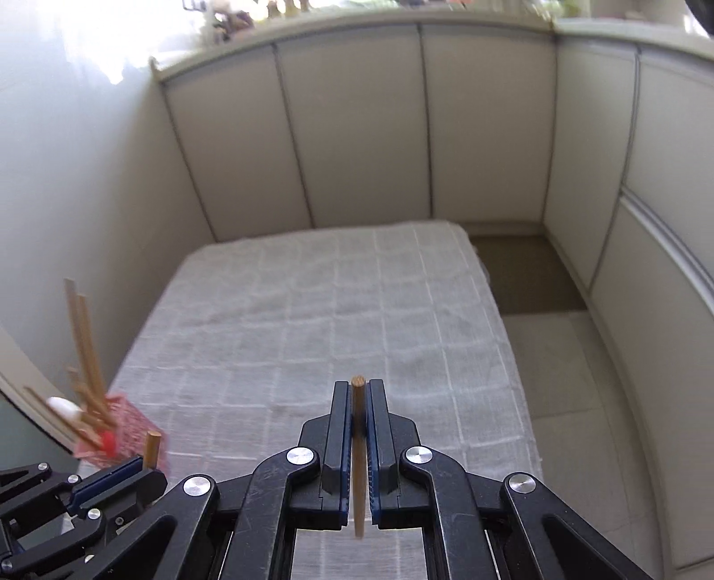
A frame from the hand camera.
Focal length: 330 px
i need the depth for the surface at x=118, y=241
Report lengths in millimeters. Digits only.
672
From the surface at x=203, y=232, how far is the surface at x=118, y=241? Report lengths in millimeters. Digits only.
406
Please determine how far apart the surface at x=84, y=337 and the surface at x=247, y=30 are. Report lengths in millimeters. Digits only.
1425
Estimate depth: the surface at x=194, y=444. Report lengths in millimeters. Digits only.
340
